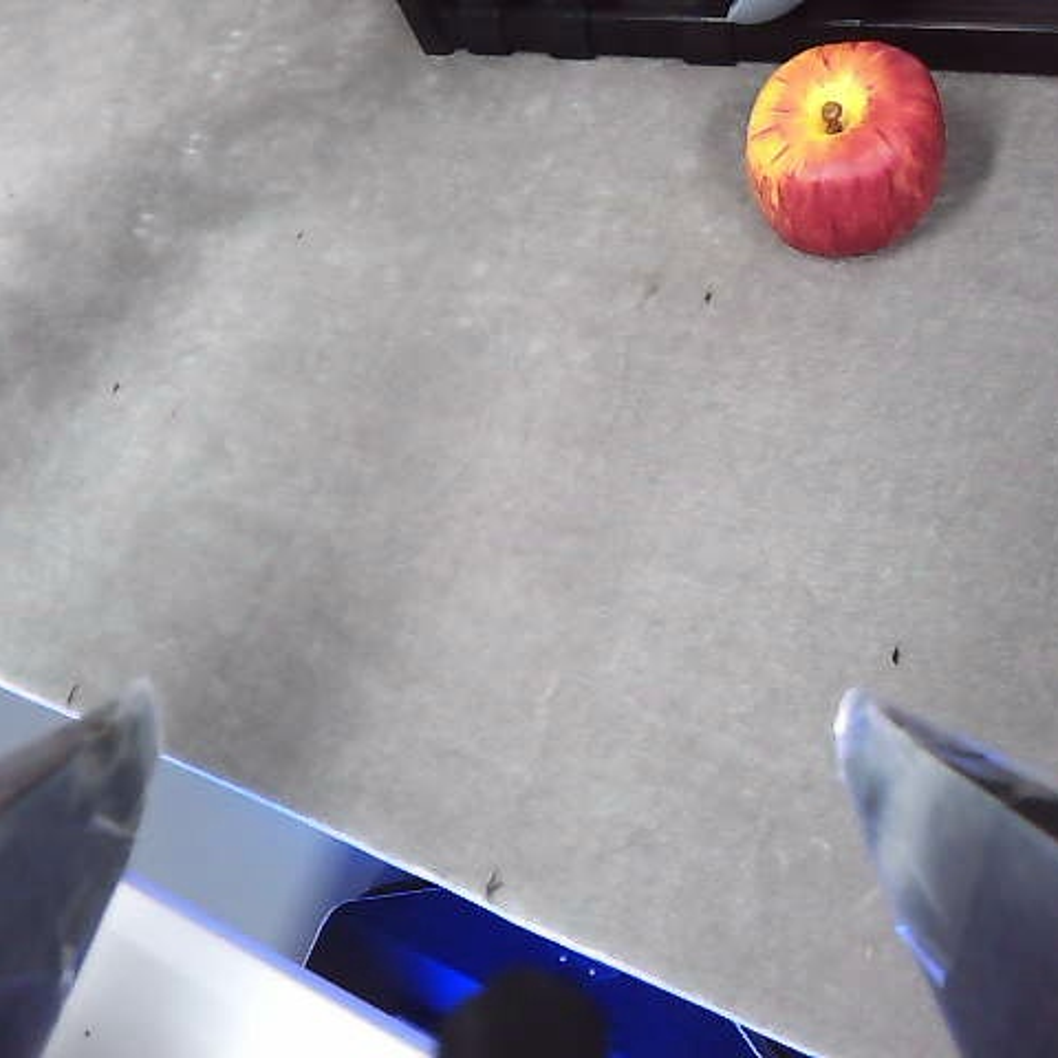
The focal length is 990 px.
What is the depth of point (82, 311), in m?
0.54
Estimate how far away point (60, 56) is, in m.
0.63
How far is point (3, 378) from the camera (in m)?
0.54
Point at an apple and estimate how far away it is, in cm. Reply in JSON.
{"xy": [845, 153], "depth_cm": 34.5}
